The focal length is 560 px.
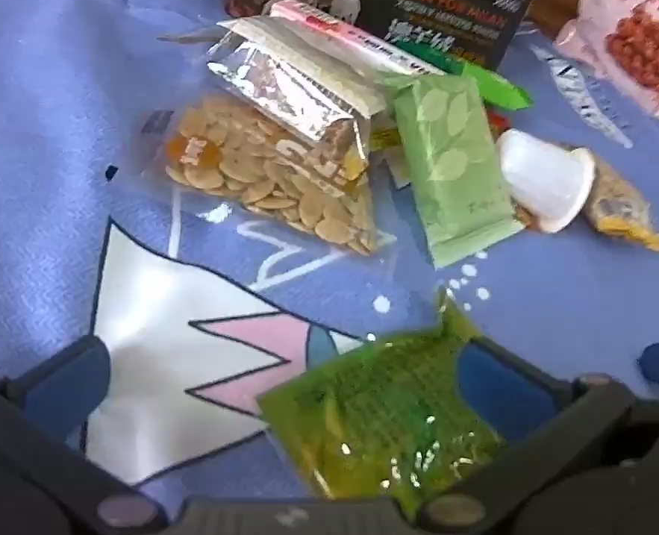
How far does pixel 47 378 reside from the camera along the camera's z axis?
4.01 inches

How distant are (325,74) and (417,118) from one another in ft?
0.140

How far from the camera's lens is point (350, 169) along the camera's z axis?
0.741 feet

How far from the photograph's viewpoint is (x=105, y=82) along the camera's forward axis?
0.215 meters

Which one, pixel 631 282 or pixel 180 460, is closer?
pixel 180 460

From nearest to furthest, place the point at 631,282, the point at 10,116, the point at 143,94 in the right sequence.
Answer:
the point at 10,116 < the point at 143,94 < the point at 631,282

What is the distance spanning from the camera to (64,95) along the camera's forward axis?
0.200 m

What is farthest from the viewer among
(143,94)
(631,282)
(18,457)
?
(631,282)

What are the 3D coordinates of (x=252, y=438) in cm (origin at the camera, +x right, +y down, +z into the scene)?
(-2.1, 4.8, 15.1)

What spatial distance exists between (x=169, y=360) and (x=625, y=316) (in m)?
0.228

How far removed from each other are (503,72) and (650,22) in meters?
0.240

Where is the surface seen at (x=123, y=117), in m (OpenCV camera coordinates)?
(-0.081, -0.059, 0.204)

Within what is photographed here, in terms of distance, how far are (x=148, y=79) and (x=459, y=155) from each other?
0.142m

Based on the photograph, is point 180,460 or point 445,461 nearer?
point 180,460

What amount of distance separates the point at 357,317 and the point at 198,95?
121mm

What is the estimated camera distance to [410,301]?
20.8cm

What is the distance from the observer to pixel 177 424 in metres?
0.144

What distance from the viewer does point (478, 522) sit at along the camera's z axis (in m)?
0.062

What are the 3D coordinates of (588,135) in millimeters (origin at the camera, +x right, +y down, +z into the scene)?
(201, -97, 388)

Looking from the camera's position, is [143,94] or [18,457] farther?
[143,94]

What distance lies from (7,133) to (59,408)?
12.4 cm

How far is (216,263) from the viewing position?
182 mm

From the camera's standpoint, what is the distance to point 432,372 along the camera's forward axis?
0.595ft
